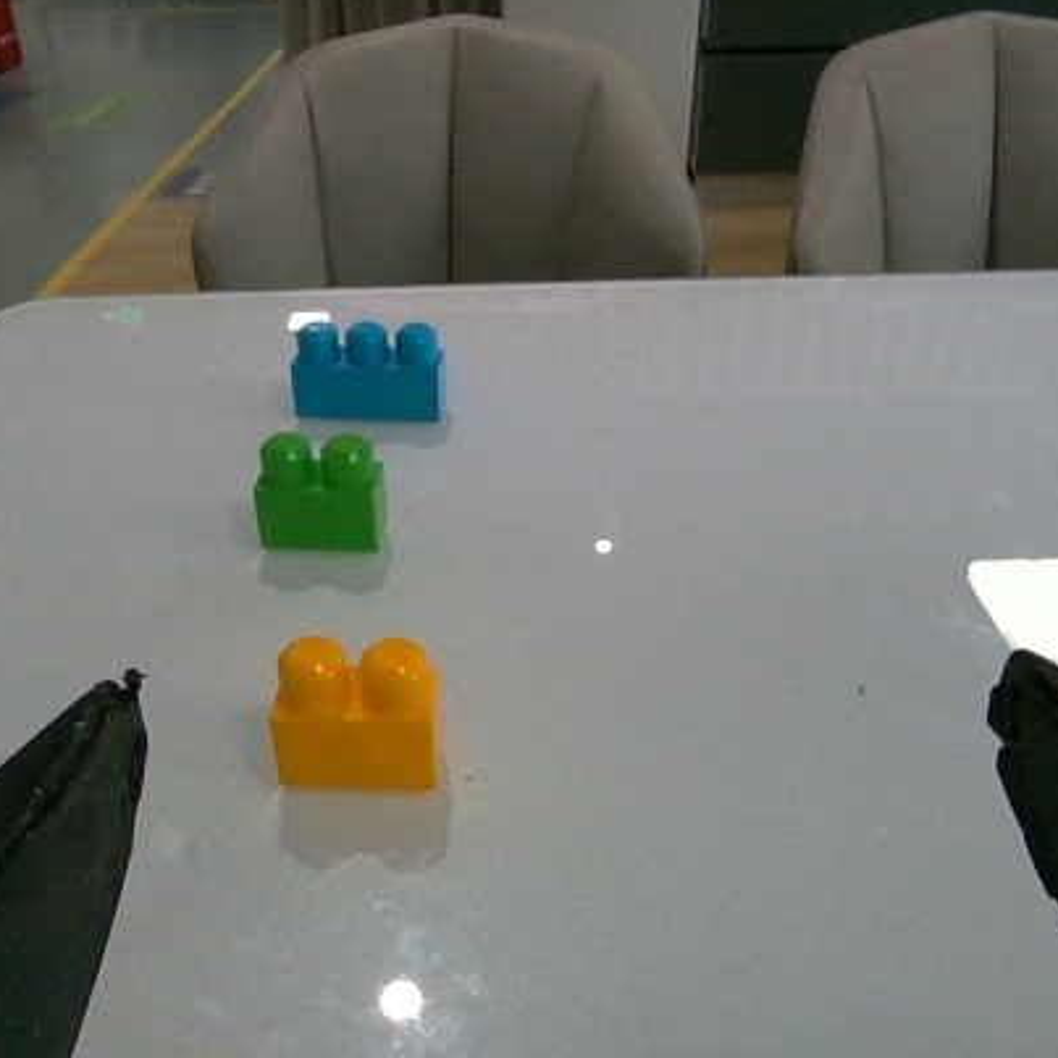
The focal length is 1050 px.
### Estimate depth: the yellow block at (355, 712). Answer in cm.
roughly 40.2 centimeters

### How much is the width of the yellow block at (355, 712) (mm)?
roughly 65 millimeters

